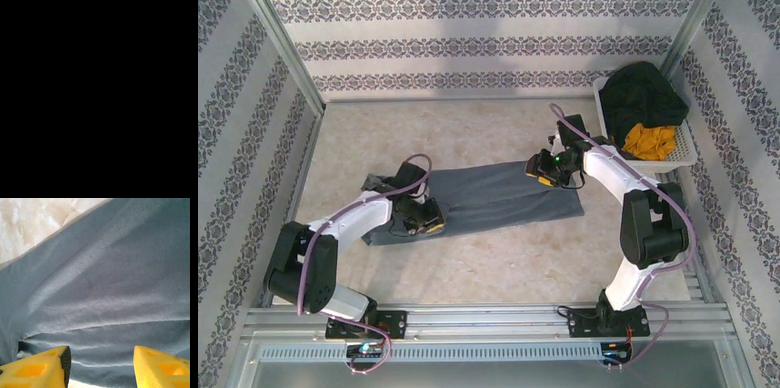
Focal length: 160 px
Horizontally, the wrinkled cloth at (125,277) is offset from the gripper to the right.
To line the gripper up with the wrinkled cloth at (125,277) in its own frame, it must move 1.5 cm up.
